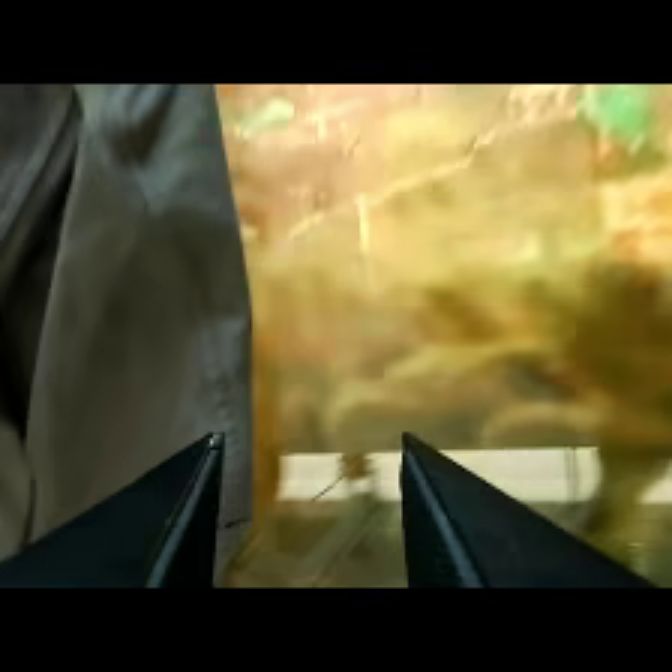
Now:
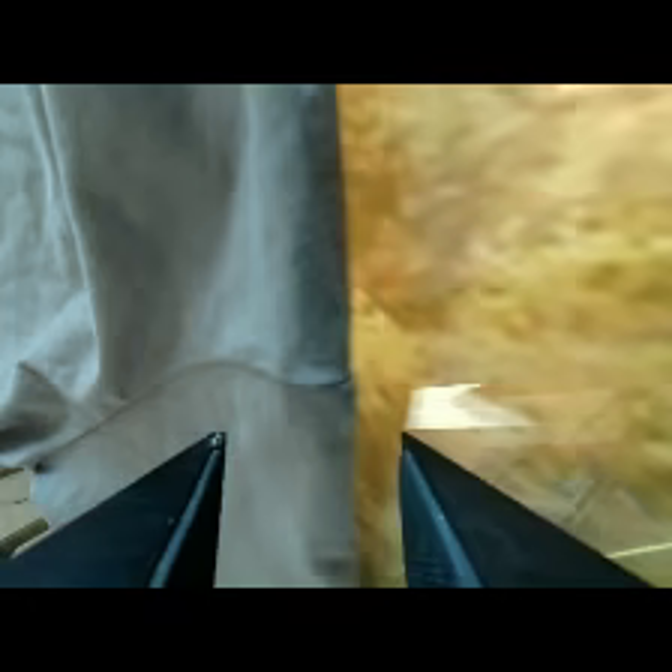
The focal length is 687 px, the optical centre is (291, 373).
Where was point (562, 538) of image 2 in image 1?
on the gripper
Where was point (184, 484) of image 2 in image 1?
on the gripper
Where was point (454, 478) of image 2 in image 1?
on the gripper
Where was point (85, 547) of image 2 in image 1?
on the gripper
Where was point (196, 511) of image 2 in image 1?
on the gripper
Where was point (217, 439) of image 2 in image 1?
on the gripper
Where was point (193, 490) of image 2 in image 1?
on the gripper
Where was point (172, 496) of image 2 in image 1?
on the gripper
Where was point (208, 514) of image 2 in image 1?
on the gripper
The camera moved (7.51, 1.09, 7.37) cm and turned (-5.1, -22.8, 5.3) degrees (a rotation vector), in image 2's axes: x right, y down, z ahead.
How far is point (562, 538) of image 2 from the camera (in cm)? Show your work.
In image 1: it moves with the camera, so can't triangulate
Depth by eye ≈ 11.2 cm
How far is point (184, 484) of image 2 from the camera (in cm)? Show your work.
In image 1: it moves with the camera, so can't triangulate
Depth by eye ≈ 13.3 cm
